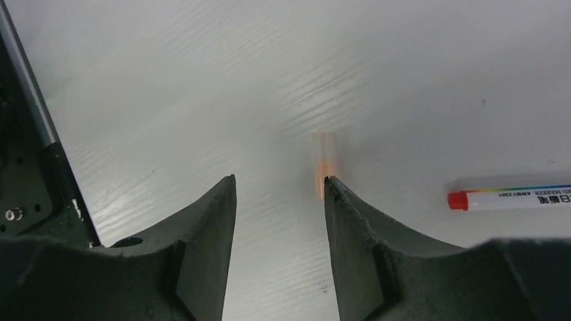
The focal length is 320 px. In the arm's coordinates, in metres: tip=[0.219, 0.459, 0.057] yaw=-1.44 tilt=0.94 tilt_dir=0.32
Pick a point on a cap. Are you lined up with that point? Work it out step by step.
Cap: pixel (458, 198)
Where the gripper would land, going straight down: (298, 176)
Error right in the picture ≈ 0.085 m
Error up in the picture ≈ -0.010 m
Picture right, in the arm's axes = (cos(yaw), sin(yaw)) = (cos(-1.44), sin(-1.44)) = (0.130, -0.991)
Picture up, in the arm's axes = (-sin(yaw), cos(yaw)) = (0.991, 0.130)
Move = error right × picture right + error up × picture up = 0.085 × (0.130, -0.991) + (-0.010) × (0.991, 0.130) = (0.001, -0.086) m
Target = tip + move = (0.219, 0.459) + (0.001, -0.086) = (0.220, 0.373) m
Length of the move = √(0.001² + (-0.086)²) = 0.086 m
Lined up (within 0.02 m)? 0.086 ≥ 0.02, so no
